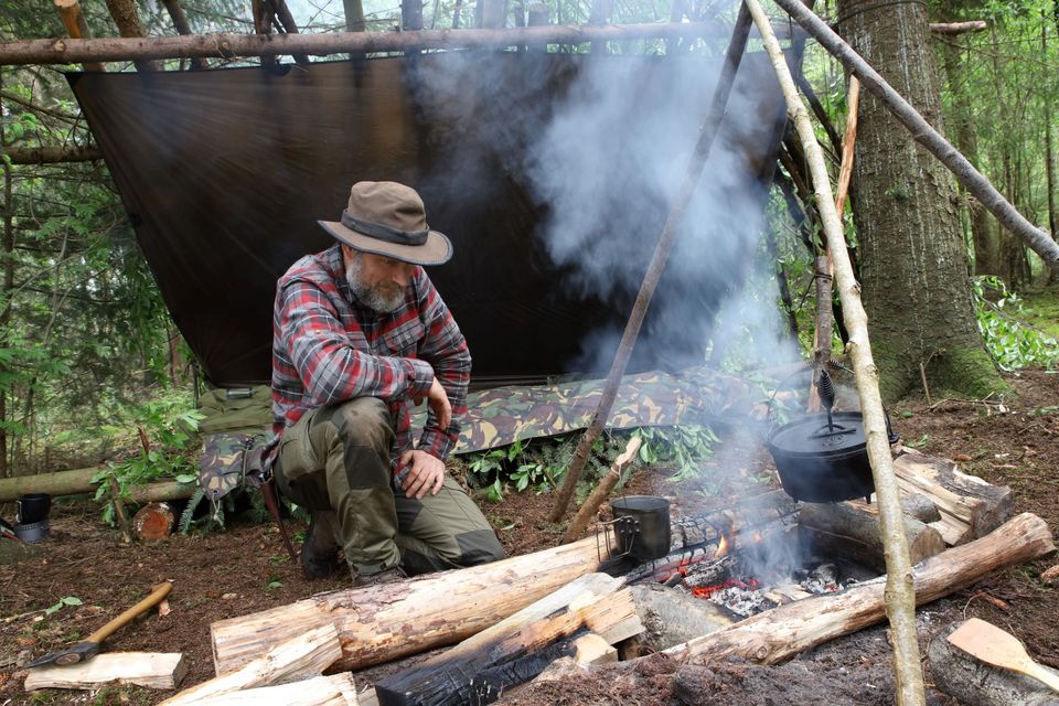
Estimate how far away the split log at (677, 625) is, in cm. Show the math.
Edge pixels: (627, 641), (735, 618)
True size ≈ 36.1 cm
Size in pixels = √((735 − 627)² + (641 − 618)²) = 110 px
Focal length ≈ 700 px
Depth = focal length × true size / size in pixels = 700 × 36.1 / 110 = 229.7 cm
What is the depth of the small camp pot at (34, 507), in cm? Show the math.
Edge pixels: (17, 509), (50, 509)
True size ≈ 18.7 cm
Size in pixels = 50 − 17 = 33 px
Depth = focal length × true size / size in pixels = 700 × 18.7 / 33 = 396.7 cm
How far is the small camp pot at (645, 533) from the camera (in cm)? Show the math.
Edge pixels: (641, 495), (641, 563)
True size ≈ 26.0 cm
Size in pixels = 563 − 495 = 68 px
Depth = focal length × true size / size in pixels = 700 × 26.0 / 68 = 267.6 cm
